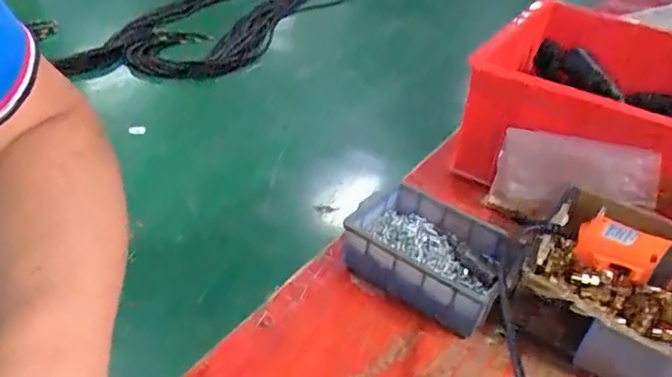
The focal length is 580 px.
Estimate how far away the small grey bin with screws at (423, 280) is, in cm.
52.8
